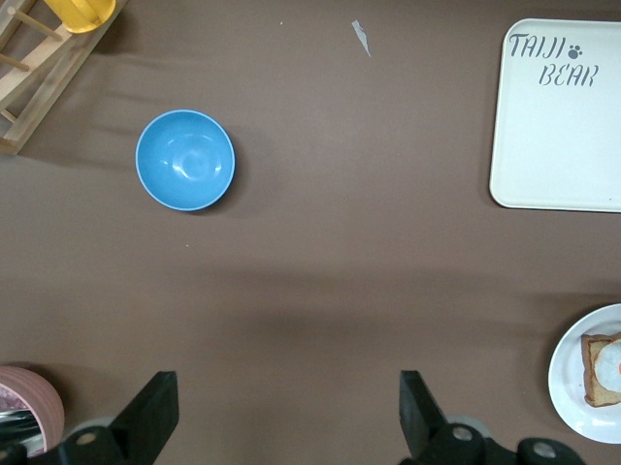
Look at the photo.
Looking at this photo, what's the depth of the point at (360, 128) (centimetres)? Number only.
54.9
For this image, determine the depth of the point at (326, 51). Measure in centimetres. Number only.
53.7
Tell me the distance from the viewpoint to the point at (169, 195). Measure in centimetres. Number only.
52.9
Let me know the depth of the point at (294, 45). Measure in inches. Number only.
21.1
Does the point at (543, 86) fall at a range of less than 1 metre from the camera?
yes
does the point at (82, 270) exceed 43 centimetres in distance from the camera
yes
